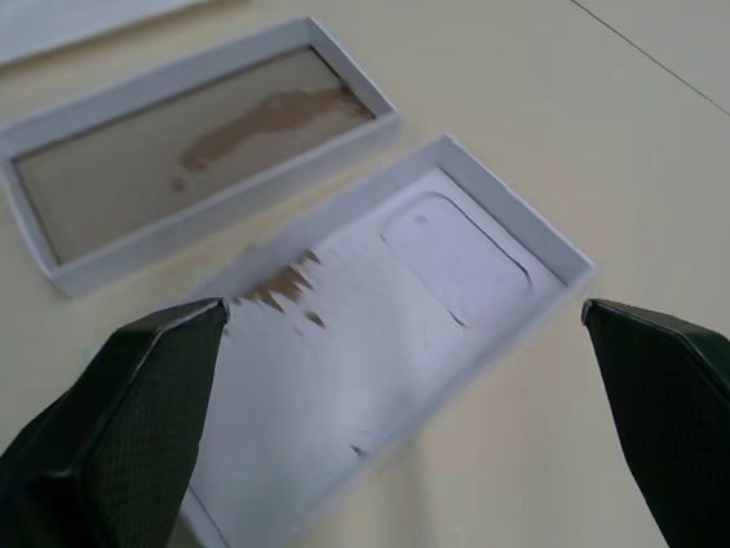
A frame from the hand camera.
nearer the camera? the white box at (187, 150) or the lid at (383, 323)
The lid is closest.
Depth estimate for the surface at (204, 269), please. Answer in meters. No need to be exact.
I'd estimate 0.23 m.
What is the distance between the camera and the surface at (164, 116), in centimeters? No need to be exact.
About 28 cm from the camera.
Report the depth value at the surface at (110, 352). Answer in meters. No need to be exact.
That's 0.07 m.
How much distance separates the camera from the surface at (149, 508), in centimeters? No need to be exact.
It's about 7 cm away.
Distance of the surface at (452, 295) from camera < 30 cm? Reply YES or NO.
YES
